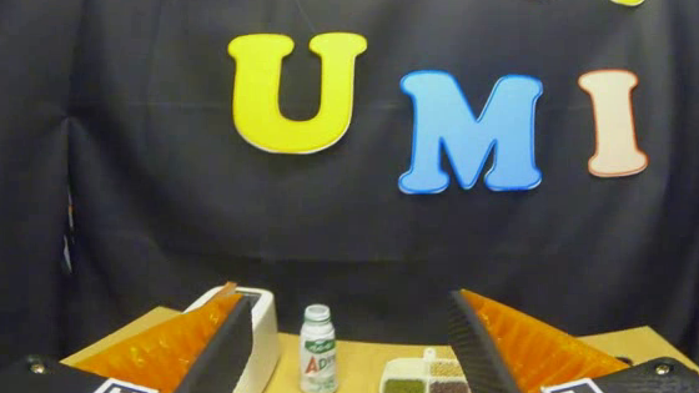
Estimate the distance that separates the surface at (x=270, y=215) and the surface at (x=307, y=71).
392 mm

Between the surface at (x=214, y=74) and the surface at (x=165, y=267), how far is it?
564 mm

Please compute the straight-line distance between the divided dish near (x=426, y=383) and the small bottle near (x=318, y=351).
217 mm

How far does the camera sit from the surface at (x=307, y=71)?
907 mm

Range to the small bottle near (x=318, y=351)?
560 mm

